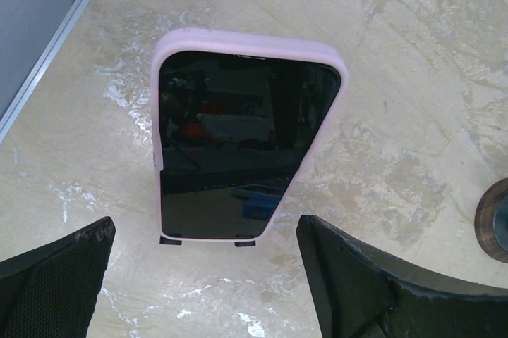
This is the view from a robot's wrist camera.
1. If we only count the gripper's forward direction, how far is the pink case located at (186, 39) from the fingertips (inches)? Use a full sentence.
The remaining forward travel before the fingers are even with the pink case located at (186, 39) is 0.7 inches.
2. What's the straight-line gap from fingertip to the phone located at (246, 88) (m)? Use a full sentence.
Distance from the claw tips to the phone located at (246, 88) is estimated at 0.068 meters.
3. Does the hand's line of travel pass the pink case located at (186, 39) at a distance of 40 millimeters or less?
no
